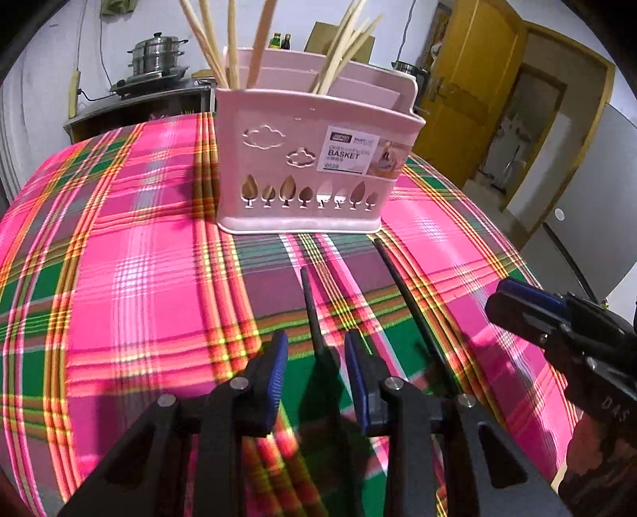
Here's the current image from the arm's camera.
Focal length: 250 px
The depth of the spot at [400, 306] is 17 centimetres.
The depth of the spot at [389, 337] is 15 centimetres.
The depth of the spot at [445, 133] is 127 centimetres.
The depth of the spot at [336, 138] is 14 centimetres.
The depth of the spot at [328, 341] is 14 centimetres.
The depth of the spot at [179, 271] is 15 centimetres.
